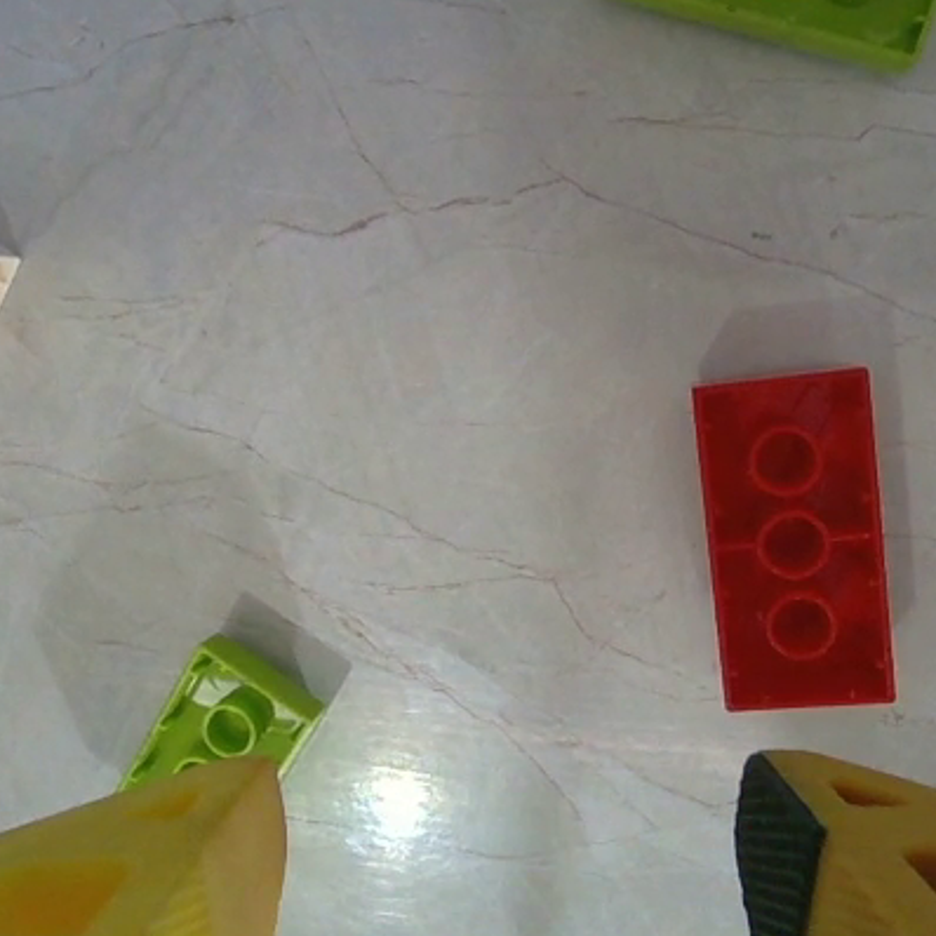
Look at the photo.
What is the longest dimension of the loose red brick near (793,537)? Approx. 0.06 m.
To grasp the loose red brick near (793,537), what opening width is needed? Approx. 0.03 m.
Tell me how far into the scene the loose red brick near (793,537) sits, measured from the camera. Approx. 0.18 m.
